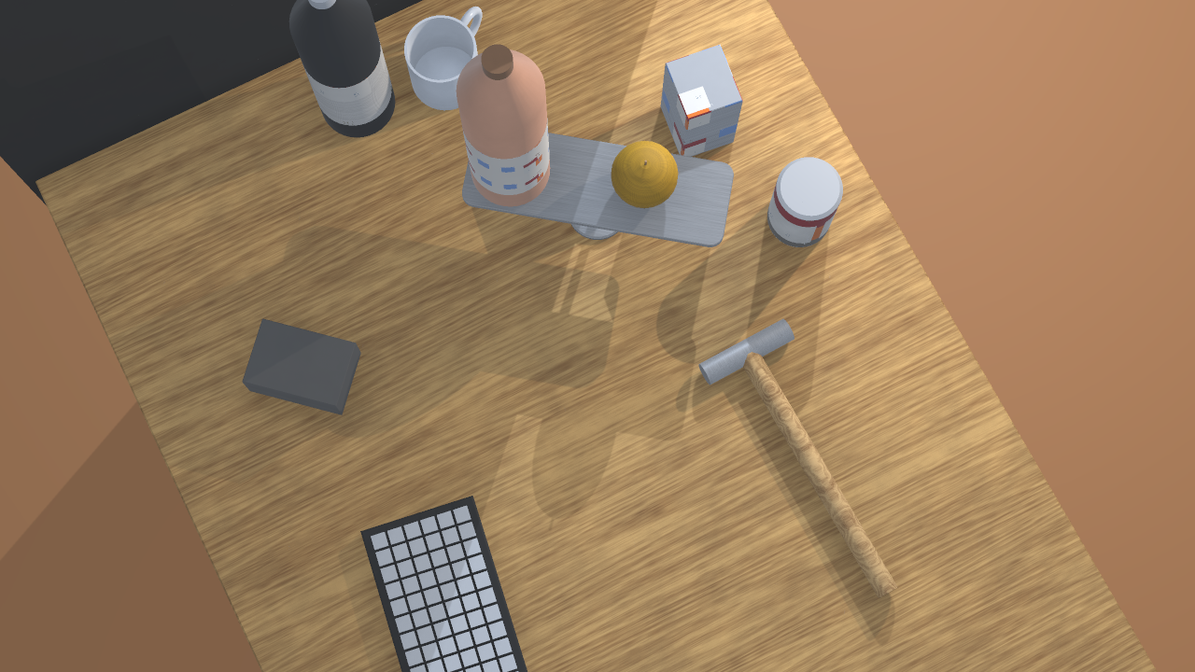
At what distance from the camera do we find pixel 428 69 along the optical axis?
2122mm

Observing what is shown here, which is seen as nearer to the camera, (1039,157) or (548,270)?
(548,270)

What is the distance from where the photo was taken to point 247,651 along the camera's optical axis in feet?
9.251

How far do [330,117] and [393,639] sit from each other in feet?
1.966

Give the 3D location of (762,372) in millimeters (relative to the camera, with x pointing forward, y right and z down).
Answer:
(2013, 185, 41)

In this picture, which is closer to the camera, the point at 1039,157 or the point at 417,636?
the point at 417,636

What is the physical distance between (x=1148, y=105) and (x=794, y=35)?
0.614m

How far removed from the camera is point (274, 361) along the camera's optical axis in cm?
198.8

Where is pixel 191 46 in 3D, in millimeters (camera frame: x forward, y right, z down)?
(1974, -448, -320)

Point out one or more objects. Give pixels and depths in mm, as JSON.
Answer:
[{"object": "can", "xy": [804, 202], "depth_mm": 1973}, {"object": "hammer", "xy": [799, 441], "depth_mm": 1994}]

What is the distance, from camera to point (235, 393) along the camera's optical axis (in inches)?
79.90

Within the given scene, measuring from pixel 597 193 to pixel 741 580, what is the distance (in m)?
0.457

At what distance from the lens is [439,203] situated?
2086mm

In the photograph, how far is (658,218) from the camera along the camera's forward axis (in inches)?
77.75

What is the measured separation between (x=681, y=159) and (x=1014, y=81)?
1.259m

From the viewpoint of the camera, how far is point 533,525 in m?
1.995

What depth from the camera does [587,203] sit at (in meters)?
1.979

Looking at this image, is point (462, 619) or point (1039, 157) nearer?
point (462, 619)
